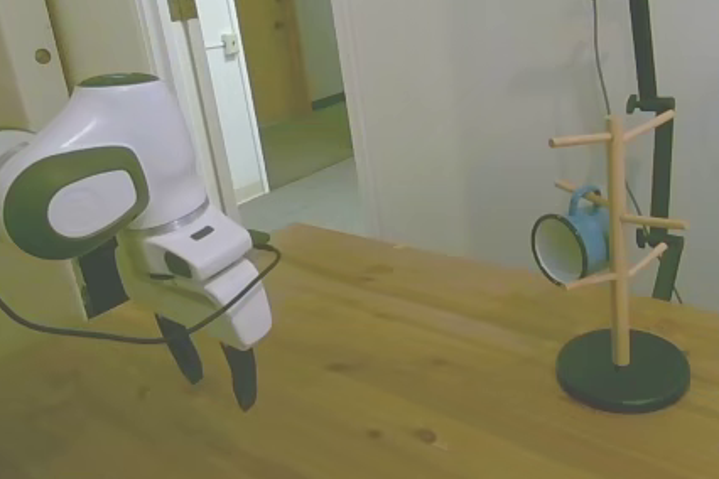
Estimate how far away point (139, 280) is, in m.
0.687
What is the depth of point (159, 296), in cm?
67.0
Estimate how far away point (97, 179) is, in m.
0.524
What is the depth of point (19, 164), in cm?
51.5
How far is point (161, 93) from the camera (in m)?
0.583
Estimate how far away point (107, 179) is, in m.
0.529
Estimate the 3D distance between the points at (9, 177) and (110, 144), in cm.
7.7
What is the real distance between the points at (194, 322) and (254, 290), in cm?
8.6
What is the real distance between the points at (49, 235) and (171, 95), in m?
0.158
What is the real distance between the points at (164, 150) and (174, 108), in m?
0.040
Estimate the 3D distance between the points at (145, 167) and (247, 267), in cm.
12.8
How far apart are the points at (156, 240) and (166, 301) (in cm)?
10.0
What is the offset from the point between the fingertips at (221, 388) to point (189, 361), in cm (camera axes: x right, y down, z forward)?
-3.8, -2.4, 1.4
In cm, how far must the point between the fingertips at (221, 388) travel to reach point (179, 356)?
5.7
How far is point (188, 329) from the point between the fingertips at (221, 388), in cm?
7.2
